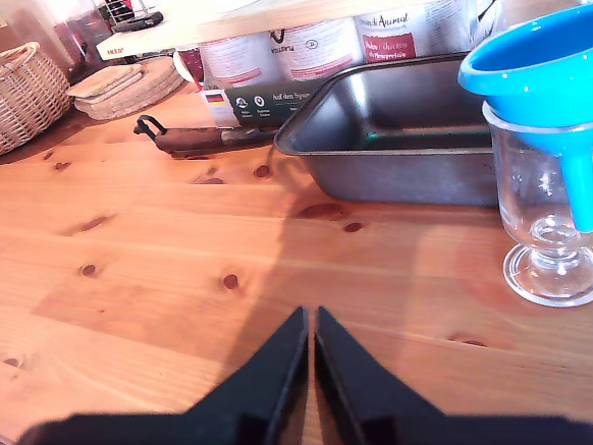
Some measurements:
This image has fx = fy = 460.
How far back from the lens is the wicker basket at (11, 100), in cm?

76.4 cm

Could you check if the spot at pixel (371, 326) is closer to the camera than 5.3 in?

No

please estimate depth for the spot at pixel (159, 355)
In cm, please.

32.1 cm

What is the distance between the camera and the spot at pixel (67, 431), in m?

0.055 m

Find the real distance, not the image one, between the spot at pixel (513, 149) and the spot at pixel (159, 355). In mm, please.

256 mm

